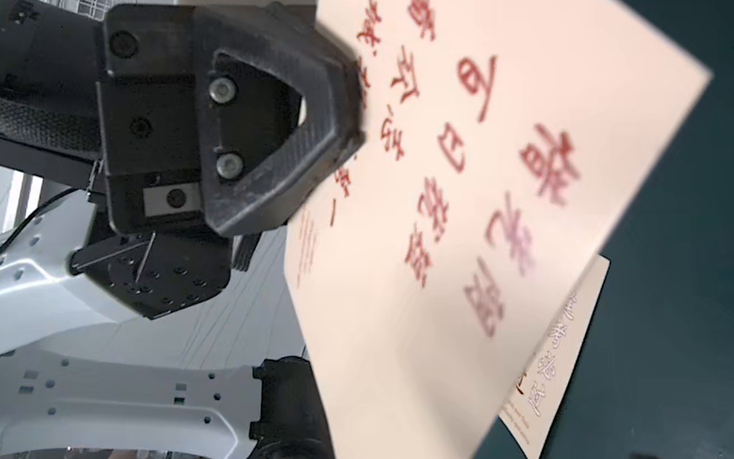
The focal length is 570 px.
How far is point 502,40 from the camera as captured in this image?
0.08 metres

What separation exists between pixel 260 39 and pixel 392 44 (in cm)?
4.5

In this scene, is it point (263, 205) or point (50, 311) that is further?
point (50, 311)

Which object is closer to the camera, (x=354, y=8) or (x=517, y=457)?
(x=354, y=8)

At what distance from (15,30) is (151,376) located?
12.42 inches

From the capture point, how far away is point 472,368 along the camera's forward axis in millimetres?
96

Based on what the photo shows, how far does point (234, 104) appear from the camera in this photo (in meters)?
0.17

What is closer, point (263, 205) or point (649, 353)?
point (263, 205)

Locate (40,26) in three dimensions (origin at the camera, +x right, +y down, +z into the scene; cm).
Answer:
(-12.6, -7.4, 22.3)

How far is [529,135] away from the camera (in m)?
0.08

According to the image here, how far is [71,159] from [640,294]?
0.31 metres

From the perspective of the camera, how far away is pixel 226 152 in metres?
0.17

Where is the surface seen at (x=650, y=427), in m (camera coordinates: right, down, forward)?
(0.158, 0.101, 0.314)

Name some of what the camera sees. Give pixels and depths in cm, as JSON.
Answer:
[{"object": "card", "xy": [497, 201], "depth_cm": 8.7}]

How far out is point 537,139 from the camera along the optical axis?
0.08m

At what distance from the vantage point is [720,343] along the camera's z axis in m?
0.28

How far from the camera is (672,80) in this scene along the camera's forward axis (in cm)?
5.8
